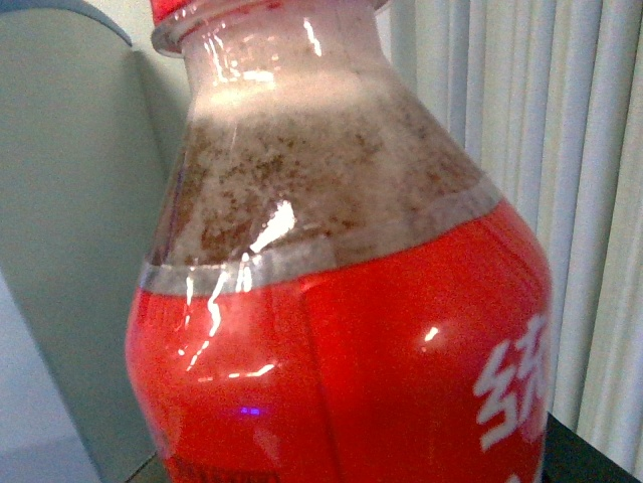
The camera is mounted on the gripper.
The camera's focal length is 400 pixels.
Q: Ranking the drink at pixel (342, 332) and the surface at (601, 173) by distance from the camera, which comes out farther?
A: surface at (601, 173)
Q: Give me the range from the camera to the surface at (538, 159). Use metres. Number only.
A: 0.411
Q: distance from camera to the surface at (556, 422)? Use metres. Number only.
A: 0.066
